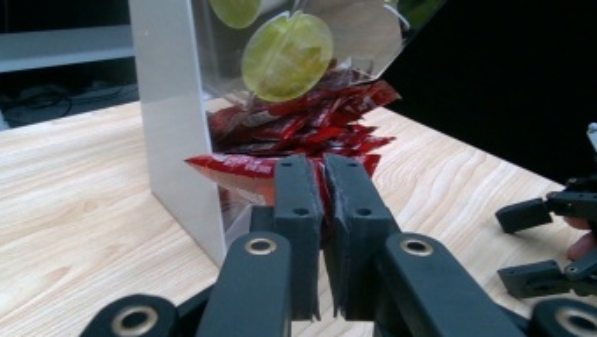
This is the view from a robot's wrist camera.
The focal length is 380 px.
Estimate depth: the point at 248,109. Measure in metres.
0.219 metres
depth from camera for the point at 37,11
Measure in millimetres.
1556 millimetres
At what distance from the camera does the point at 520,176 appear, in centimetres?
45.8 centimetres
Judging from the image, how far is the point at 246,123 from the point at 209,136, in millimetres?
24 millimetres
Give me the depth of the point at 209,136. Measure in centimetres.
23.6 centimetres
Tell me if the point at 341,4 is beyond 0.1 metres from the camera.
yes
